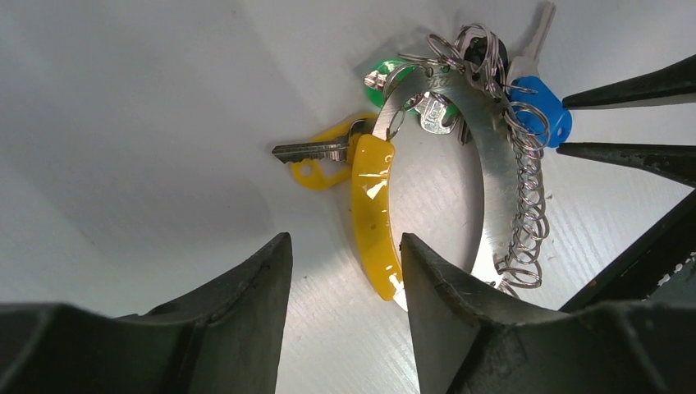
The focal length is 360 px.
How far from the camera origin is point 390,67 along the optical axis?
15.3 centimetres

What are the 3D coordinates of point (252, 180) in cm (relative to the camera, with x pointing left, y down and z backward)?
(4.2, -0.8, -15.1)

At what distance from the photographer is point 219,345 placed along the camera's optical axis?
65 mm

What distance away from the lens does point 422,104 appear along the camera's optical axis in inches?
6.42

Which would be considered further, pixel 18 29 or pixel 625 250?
pixel 625 250

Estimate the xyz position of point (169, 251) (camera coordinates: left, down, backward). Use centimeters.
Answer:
(7.5, 2.1, -14.6)

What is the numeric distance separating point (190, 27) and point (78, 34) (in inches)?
1.49

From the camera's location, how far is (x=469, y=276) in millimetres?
97

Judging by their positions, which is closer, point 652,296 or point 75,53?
point 75,53

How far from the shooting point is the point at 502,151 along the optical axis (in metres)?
0.180

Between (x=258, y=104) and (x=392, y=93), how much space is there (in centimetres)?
5.7

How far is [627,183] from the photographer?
0.215 metres

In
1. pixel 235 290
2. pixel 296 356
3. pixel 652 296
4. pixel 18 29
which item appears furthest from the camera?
pixel 652 296

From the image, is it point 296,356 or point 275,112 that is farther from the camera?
point 296,356

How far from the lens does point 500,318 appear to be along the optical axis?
6.1 cm

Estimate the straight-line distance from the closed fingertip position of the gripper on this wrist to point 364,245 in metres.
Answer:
0.017

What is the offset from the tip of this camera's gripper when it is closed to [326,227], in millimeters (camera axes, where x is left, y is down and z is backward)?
(9, -4, -15)

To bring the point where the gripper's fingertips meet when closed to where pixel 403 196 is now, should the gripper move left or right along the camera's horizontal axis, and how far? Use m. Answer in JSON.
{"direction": "right", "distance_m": 0.028}

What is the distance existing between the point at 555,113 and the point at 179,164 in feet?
0.605

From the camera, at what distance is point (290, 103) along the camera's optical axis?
0.150 m

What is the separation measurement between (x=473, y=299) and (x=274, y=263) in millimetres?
60

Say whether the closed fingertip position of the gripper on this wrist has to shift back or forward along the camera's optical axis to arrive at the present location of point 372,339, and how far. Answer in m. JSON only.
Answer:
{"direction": "forward", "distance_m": 0.032}

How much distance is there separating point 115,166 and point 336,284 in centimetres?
10.6

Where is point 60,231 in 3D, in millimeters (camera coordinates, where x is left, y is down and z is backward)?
(111, 12, -134)

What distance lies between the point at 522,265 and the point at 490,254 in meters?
0.026

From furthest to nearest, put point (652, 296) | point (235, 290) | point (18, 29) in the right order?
point (652, 296) → point (18, 29) → point (235, 290)

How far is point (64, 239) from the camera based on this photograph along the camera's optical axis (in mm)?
134
